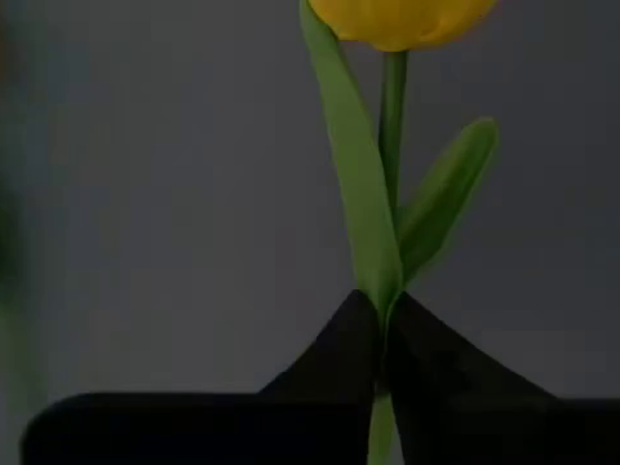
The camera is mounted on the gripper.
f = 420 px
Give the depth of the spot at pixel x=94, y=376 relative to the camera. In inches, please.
roughly 9.2 inches
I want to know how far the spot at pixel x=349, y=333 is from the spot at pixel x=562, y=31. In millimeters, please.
roughly 114 millimeters
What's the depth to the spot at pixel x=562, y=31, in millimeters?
roughly 120 millimeters
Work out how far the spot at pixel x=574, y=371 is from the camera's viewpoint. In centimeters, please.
roughly 13.7 centimeters
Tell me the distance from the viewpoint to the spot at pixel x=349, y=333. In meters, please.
roughly 0.077 meters
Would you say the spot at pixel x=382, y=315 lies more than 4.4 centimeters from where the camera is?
yes
